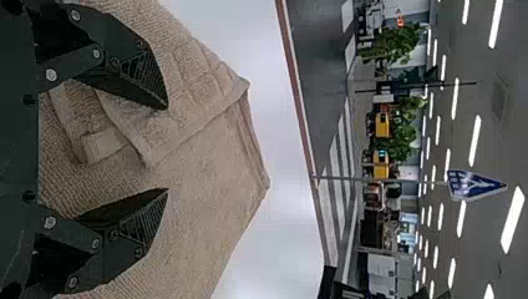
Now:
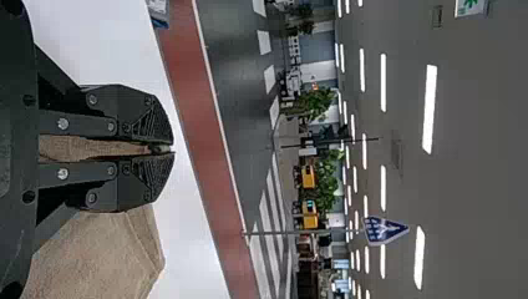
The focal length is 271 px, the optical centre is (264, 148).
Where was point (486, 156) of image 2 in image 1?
out of view
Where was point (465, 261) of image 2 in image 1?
out of view
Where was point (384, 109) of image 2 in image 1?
[492, 44]
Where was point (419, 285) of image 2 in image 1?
[505, 249]
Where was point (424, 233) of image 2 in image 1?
[523, 195]
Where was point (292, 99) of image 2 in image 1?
[370, 38]
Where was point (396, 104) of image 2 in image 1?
[511, 38]
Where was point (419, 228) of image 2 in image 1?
[517, 188]
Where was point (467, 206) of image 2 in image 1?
out of view
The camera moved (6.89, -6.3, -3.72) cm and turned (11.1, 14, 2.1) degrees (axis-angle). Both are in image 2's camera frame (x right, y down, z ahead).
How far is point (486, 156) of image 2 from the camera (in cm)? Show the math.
In image 1: out of view, so can't triangulate
Depth ~ 264.3 cm
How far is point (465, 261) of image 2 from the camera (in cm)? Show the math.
In image 1: out of view, so can't triangulate
Depth ~ 321.6 cm
